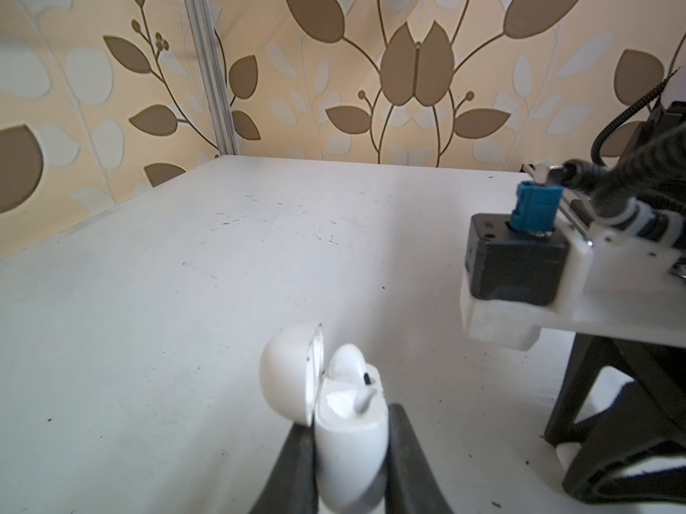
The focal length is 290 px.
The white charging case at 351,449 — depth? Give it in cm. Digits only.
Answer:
7.1
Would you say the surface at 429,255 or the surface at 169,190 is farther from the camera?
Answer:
surface at 169,190
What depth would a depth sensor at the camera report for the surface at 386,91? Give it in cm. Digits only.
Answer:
63.2
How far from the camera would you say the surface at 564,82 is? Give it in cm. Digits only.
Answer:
54.1
